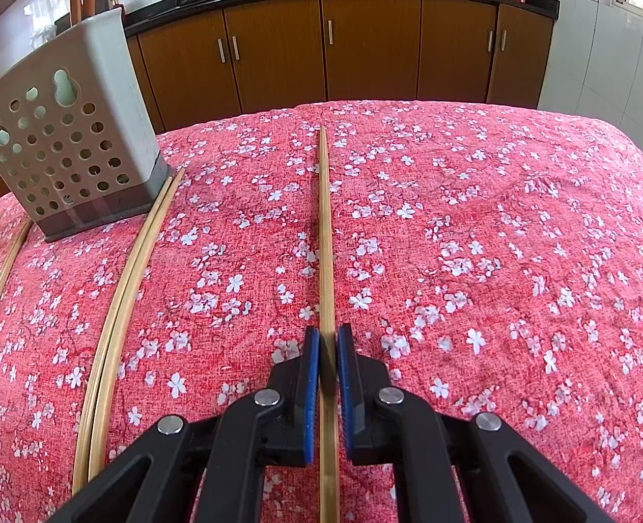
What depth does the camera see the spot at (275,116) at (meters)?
about 0.276 meters
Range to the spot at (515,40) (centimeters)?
about 98.2 centimeters
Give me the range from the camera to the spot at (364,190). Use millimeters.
about 193 millimeters
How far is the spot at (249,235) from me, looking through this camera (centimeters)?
about 17.3 centimeters
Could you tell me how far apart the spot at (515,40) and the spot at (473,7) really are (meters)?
about 0.283 meters
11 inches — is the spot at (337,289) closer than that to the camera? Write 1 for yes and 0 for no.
1
